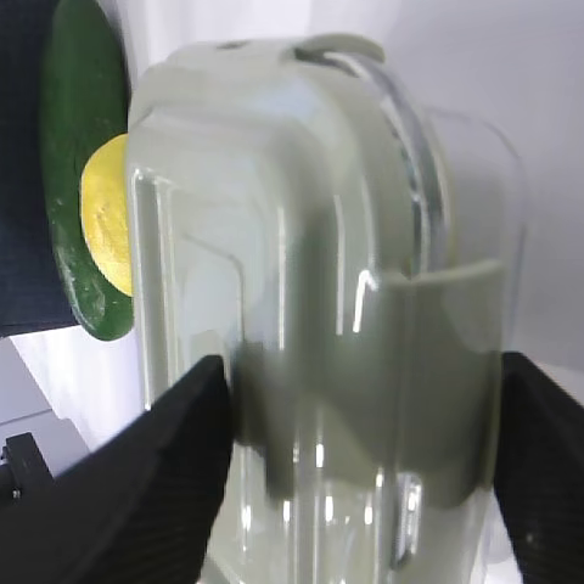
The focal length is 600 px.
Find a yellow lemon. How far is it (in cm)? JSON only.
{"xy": [104, 206], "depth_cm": 23.0}
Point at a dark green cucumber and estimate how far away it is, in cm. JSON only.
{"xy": [85, 97], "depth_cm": 28.4}
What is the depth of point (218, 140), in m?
0.106
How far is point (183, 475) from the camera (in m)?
0.093
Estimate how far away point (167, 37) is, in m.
0.259
